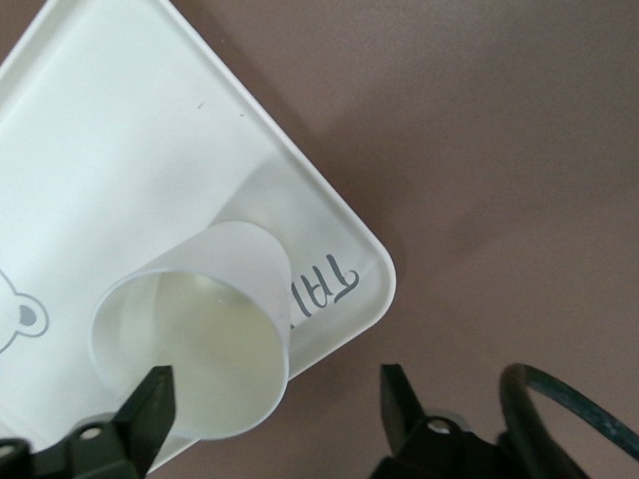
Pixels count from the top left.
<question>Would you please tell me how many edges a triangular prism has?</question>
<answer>A triangular prism has nine edges.</answer>
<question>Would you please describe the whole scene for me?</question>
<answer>A white cup stands on a white tray with rounded corners, which has grey lettering and part of a line drawing on it. The tray rests on a plain brown surface. Black gripper parts and a dark cable show along the lower part of the photo.</answer>
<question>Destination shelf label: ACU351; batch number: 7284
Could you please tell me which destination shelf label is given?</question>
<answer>ACU351</answer>
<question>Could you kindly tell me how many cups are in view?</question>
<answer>There is one cup in view.</answer>
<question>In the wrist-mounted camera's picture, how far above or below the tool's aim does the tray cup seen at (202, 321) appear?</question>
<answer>0.5 cm up</answer>
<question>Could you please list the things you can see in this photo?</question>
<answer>I can see a white cup, a white tray with grey markings, a brown surface, black gripper fingers and a dark cable.</answer>
